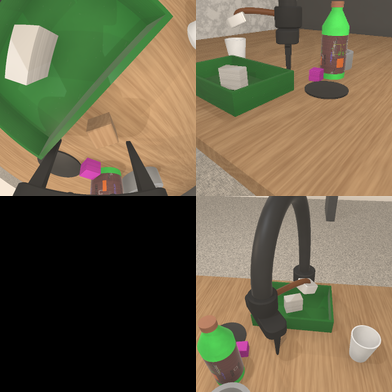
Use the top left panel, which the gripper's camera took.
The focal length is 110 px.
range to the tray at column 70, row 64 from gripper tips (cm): 11.3
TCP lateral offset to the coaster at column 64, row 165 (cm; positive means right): -6.0
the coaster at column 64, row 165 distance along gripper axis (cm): 0.8
